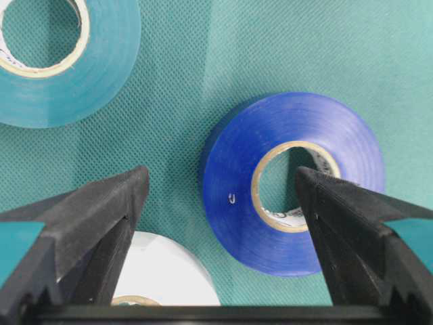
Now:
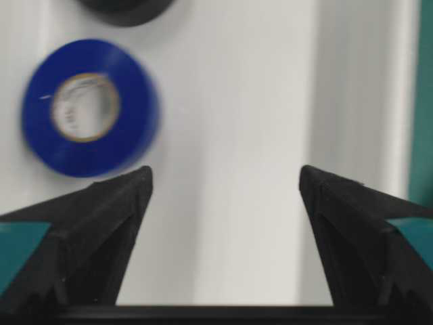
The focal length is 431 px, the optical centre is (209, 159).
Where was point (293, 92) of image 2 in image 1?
out of view
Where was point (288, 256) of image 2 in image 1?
out of view
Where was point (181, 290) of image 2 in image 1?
out of view
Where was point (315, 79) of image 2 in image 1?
out of view
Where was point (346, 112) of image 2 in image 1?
out of view
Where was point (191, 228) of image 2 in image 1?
out of view
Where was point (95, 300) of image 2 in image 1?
on the gripper
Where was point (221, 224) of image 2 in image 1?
out of view
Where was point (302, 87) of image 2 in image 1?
out of view
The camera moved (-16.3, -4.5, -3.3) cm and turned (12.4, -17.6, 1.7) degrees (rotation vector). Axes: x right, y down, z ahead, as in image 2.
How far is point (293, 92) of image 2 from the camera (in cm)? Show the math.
In image 1: out of view, so can't triangulate
Estimated depth ≈ 23.2 cm
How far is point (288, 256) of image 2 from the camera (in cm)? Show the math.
In image 1: out of view, so can't triangulate
Estimated depth ≈ 22.8 cm
